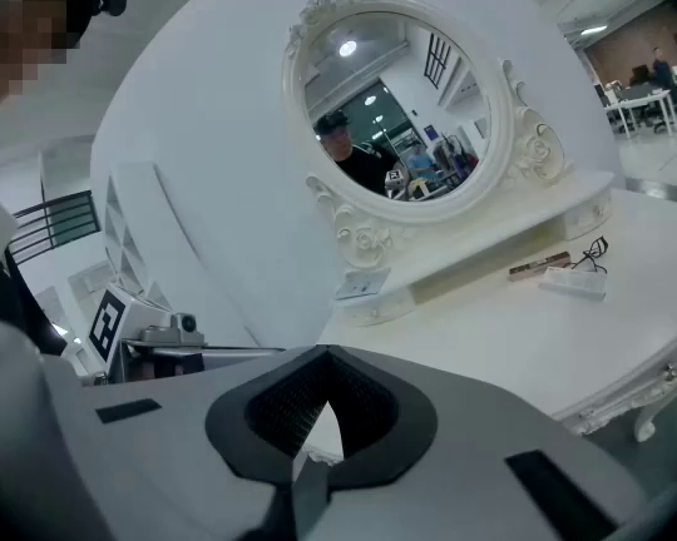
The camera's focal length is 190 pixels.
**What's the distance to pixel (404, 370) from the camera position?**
approximately 0.08m

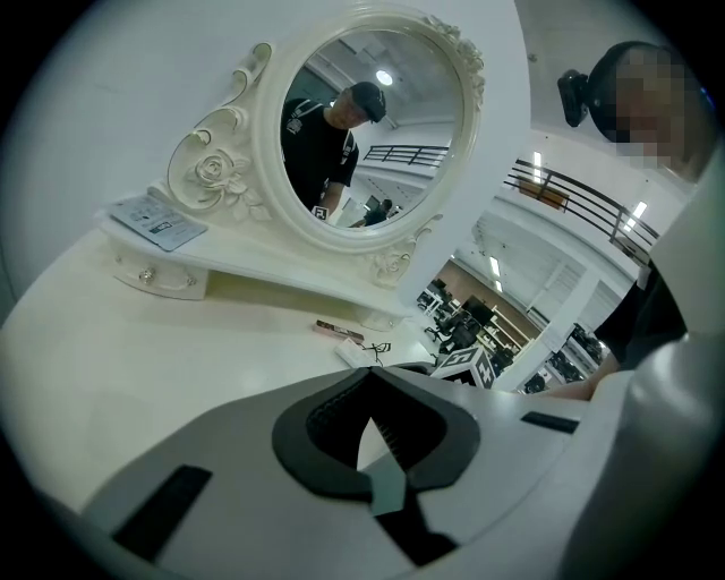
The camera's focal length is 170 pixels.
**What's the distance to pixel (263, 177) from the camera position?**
approximately 0.24m

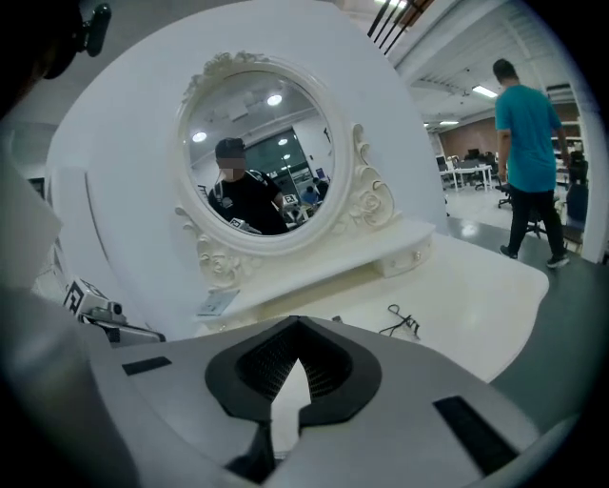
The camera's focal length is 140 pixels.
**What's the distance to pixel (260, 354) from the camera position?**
approximately 0.06m

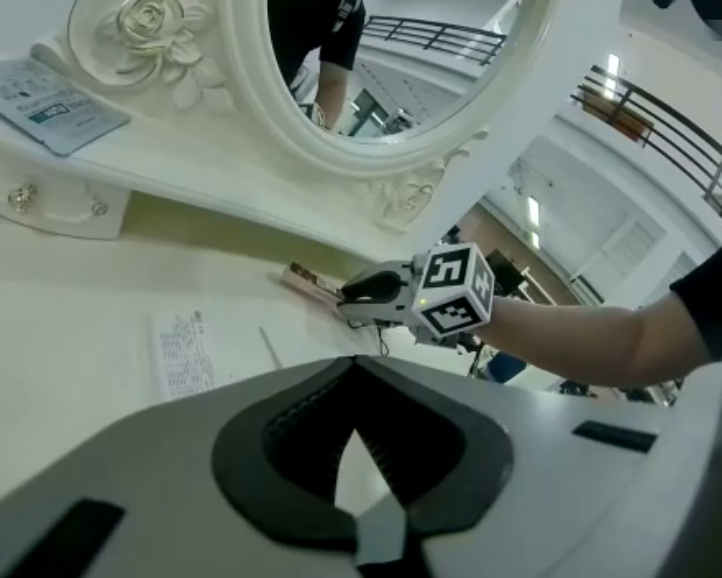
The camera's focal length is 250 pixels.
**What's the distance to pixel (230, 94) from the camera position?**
approximately 0.20m

